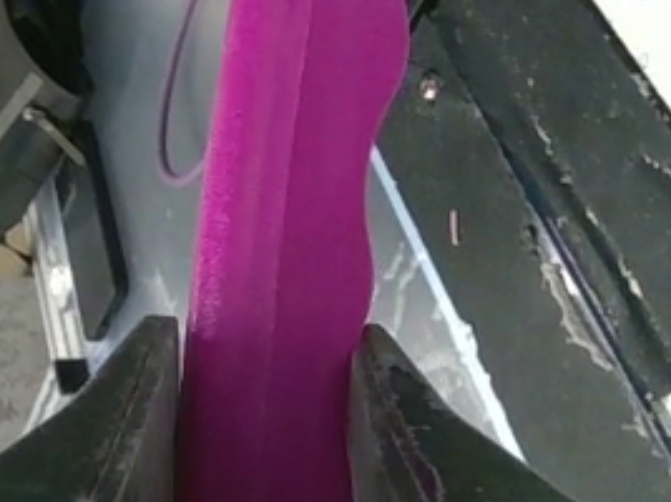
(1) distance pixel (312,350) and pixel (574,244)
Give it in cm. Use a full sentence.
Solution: The distance of pixel (312,350) from pixel (574,244) is about 25.8cm.
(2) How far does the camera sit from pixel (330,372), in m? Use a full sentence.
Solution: Pixel (330,372) has a depth from the camera of 0.131m.
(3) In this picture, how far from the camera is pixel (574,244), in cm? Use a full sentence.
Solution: Pixel (574,244) sits 37.5cm from the camera.
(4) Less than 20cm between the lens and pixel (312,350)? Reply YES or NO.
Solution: YES.
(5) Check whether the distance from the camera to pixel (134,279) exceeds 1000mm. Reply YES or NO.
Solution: NO.
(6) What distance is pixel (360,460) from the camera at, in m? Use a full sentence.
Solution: From the viewpoint of this photo, pixel (360,460) is 0.117m away.
